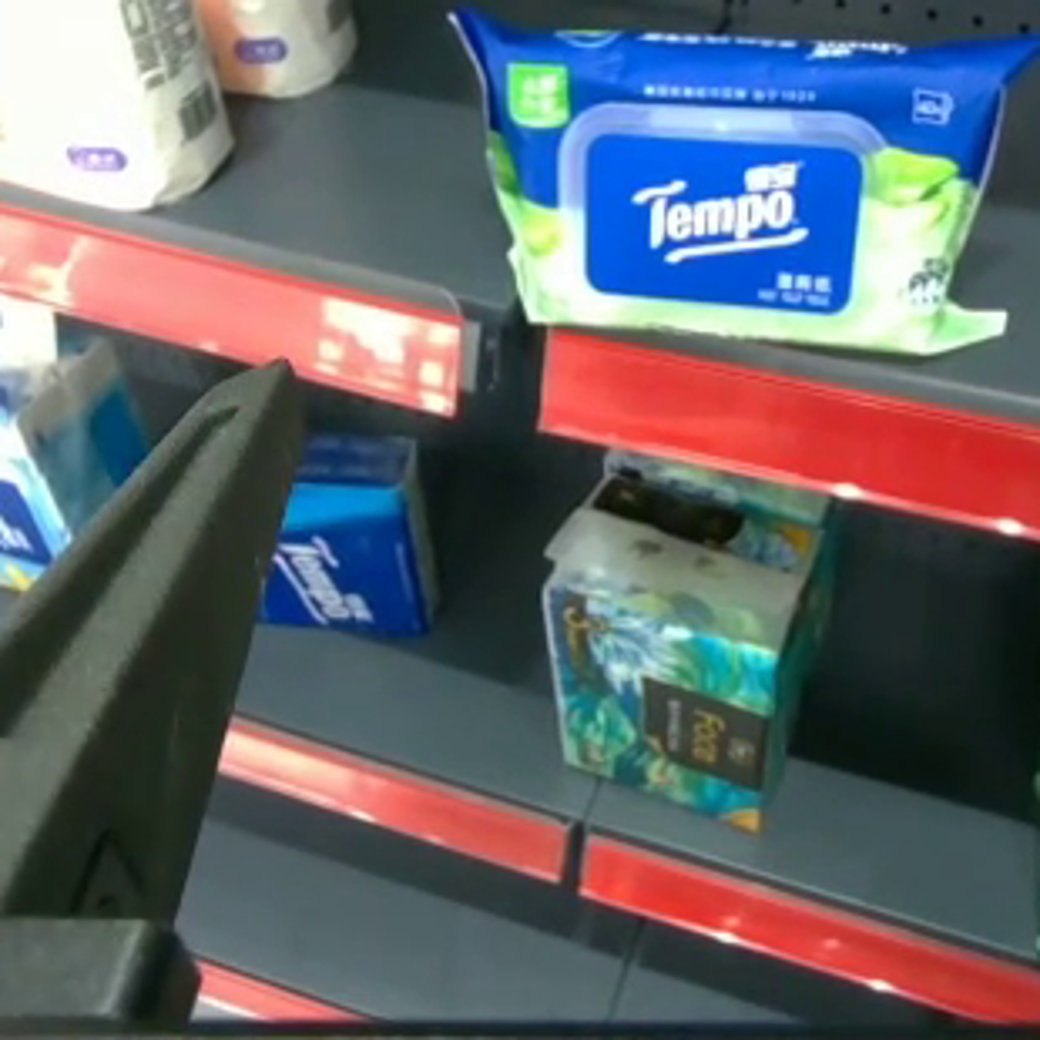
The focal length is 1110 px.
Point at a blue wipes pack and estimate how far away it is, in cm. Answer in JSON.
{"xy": [733, 169], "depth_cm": 37.6}
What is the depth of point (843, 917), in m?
0.654
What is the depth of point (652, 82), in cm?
37.7
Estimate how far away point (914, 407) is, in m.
0.389
